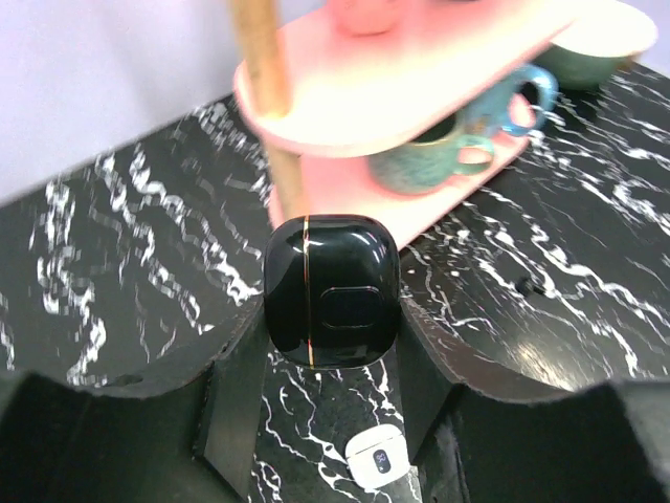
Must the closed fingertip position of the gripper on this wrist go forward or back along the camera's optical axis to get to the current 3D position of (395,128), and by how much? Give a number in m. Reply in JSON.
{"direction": "forward", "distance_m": 0.157}

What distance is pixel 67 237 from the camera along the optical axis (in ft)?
1.665

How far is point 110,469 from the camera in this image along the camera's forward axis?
0.156 ft

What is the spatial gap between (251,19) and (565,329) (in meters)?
0.403

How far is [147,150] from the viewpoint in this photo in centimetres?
58.3

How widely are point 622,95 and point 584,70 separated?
91mm

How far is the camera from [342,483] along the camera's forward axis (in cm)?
35.4

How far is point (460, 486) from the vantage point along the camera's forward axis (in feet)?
0.235

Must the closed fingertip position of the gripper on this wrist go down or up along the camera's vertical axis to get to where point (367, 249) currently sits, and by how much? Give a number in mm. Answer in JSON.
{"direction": "up", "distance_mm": 21}

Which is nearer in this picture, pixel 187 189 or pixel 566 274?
pixel 566 274

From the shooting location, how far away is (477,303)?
0.439 m

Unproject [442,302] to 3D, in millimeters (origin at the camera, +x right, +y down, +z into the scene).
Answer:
(114, 51, 441)

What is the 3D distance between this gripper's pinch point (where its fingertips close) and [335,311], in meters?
0.021

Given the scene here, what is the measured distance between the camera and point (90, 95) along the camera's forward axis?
518 millimetres

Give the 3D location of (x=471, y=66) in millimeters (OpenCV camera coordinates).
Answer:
(115, -160, 344)

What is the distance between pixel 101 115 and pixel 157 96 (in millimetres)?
79

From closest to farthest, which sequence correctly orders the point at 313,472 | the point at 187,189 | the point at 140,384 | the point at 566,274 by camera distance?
the point at 140,384
the point at 313,472
the point at 566,274
the point at 187,189

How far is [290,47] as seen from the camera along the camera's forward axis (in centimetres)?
36.6

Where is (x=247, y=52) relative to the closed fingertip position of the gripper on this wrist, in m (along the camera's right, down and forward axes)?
(-0.057, -0.154, 0.120)

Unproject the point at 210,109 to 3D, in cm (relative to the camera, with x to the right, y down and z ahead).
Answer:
(-19.3, -22.5, 62.6)

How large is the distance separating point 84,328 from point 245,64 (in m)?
0.340

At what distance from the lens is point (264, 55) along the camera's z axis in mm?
272

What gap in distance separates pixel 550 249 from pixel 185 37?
1.759 feet

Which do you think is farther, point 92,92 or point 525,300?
point 92,92

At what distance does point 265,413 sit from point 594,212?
44.8 centimetres

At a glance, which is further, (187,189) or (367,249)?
(187,189)

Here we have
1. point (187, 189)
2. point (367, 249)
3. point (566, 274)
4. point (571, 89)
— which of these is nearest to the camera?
point (367, 249)
